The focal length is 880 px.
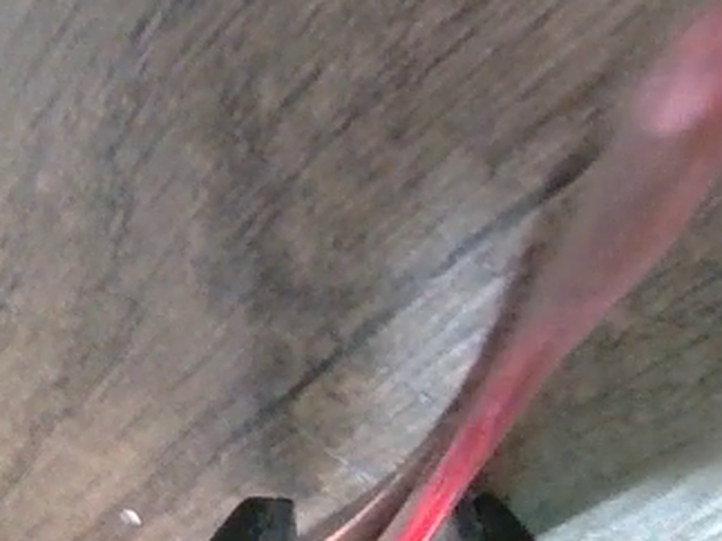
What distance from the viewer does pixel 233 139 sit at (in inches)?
2.98

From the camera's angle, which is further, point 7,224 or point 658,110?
point 7,224

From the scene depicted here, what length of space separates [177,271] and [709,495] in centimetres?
5.6

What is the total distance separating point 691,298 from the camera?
0.074 metres

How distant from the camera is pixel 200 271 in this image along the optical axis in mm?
85

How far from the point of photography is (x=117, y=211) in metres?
0.083

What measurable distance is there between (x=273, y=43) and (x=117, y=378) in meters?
0.046

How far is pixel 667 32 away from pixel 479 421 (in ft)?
0.139

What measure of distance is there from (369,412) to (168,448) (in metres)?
0.027

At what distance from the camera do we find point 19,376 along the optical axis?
101 millimetres

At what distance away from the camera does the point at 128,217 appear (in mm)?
84

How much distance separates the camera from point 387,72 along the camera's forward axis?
2.70 inches

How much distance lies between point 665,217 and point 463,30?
0.073ft

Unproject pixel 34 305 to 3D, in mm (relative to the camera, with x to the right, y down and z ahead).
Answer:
(-35, 4, 94)

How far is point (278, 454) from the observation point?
0.098 m

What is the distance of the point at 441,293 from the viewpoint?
8.0cm

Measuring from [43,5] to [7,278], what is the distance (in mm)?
32

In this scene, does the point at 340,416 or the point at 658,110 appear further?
the point at 340,416

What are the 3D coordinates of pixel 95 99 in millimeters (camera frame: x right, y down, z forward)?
(-24, -15, 77)

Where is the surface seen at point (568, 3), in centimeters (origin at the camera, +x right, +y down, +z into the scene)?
(1.5, -1.9, 6.2)
